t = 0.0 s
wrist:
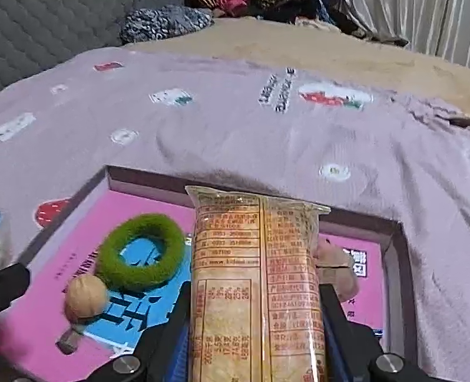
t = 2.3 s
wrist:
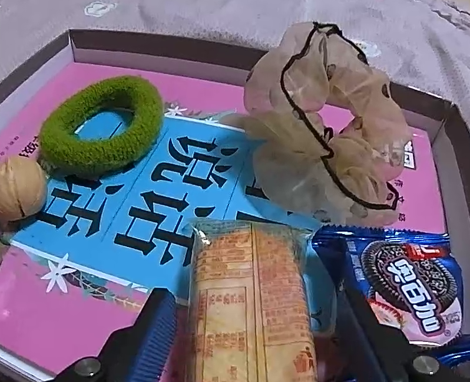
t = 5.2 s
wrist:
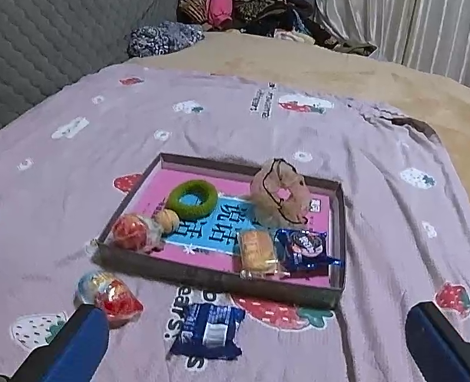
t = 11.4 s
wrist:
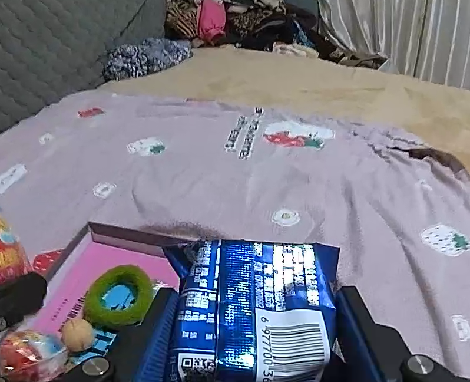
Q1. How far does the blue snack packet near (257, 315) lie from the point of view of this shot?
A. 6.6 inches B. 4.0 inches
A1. B.

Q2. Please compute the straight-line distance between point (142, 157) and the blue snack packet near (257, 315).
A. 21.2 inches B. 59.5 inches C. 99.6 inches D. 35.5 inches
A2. A.

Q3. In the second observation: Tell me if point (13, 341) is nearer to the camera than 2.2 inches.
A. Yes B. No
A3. B.

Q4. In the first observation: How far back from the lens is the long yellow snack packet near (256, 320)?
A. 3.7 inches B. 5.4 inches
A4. A.

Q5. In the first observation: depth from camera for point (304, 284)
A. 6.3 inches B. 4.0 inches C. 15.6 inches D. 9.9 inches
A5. B.

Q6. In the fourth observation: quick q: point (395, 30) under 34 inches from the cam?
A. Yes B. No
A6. B.

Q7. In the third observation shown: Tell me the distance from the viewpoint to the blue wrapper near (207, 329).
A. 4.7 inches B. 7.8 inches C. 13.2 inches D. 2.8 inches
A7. C.

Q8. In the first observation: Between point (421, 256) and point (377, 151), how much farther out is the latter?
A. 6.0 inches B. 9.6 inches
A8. A.

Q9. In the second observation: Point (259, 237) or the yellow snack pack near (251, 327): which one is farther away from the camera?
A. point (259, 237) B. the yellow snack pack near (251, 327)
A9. A.

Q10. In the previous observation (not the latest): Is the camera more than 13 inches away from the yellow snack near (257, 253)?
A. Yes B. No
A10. A.

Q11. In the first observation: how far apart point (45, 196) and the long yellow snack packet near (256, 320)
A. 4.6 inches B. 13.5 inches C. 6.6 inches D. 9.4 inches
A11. B.

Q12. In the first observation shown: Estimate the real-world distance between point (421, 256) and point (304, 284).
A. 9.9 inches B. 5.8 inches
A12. A.

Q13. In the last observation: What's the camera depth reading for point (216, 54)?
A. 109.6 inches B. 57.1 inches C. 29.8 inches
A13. B.

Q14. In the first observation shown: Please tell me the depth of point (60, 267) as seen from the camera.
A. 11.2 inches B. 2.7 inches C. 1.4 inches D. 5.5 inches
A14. A.

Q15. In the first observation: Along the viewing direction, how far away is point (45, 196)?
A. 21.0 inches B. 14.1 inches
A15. B.

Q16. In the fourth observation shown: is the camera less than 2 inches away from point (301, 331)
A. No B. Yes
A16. A.

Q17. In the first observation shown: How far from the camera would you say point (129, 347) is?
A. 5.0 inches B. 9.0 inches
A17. B.

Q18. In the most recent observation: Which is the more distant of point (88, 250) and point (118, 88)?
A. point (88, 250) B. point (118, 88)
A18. B.

